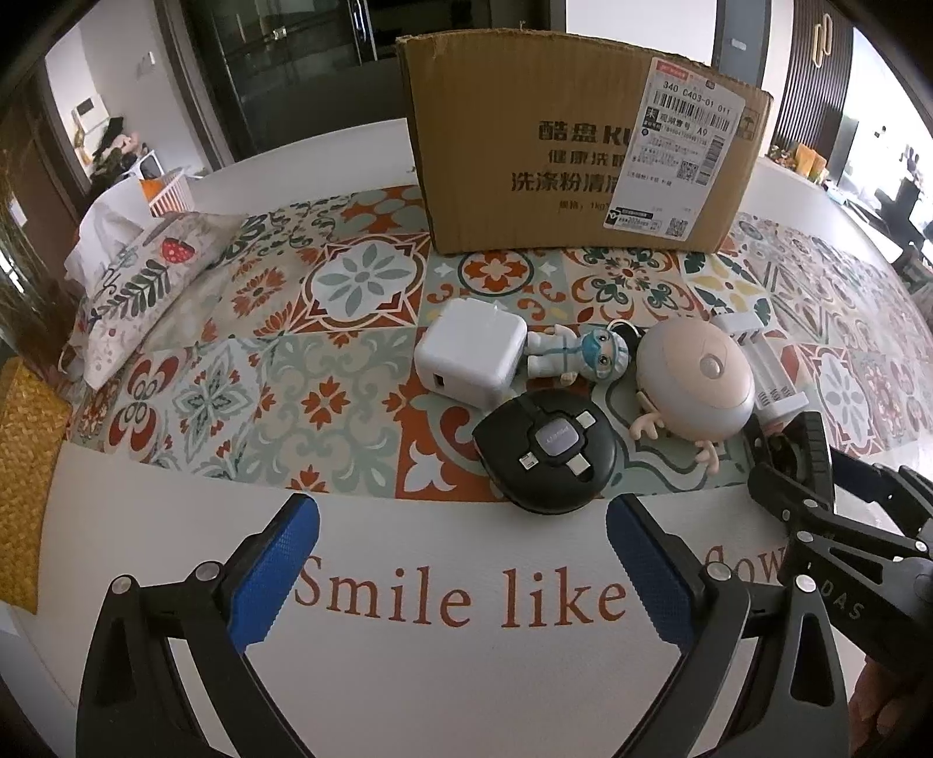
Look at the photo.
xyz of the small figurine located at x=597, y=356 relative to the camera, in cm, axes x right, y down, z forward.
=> [6.3, -1.9, 15.9]
